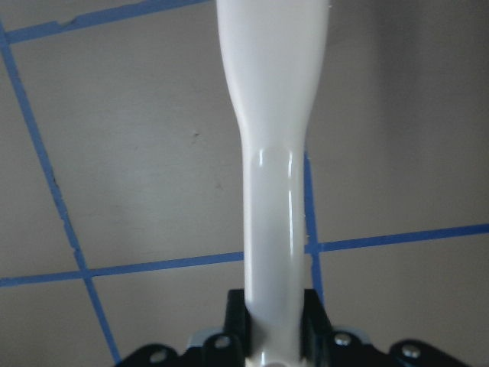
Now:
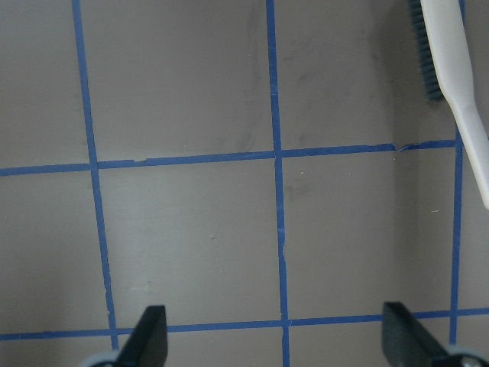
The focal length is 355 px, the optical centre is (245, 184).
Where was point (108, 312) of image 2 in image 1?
[74, 249]
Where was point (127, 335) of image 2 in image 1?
[106, 276]
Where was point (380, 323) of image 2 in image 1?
[454, 239]
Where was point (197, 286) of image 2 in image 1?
[184, 207]
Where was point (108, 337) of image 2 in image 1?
[81, 280]
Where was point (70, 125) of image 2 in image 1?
out of view
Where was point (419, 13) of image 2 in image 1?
out of view
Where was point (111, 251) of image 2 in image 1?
[58, 168]
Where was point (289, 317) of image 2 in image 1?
[320, 240]
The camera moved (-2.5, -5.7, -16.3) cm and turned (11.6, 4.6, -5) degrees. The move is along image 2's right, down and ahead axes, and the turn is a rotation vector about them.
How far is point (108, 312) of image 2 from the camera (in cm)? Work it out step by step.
Same point in image 1: (74, 249)
Lens distortion: small
Corrected for the turn = (74, 249) rotated by (-11.6, -4.6, 5) degrees = (17, 314)
Shift in x = 17 - 108 = -91 px
Pixels from centre = 17 - 245 = -228 px
Depth = (focal length × move right - pixels from centre × move ahead) / shift = (355 × (-2.5) - (-228) × (-16.3)) / (-91) = (-887.5 - 3716.4) / (-91) = -4603.9 / (-91) = 50.6 cm
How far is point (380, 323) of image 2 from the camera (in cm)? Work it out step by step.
Same point in image 1: (454, 239)
Lens distortion: small
Corrected for the turn = (454, 239) rotated by (-11.6, -4.6, 5) degrees = (419, 329)
Shift in x = 419 - 380 = 39 px
Pixels from centre = 419 - 245 = 174 px
Depth = (focal length × move right - pixels from centre × move ahead) / shift = (355 × (-2.5) - 174 × (-16.3)) / 39 = (-887.5 - (-2836.2)) / 39 = 1948.7 / 39 = 50.0 cm
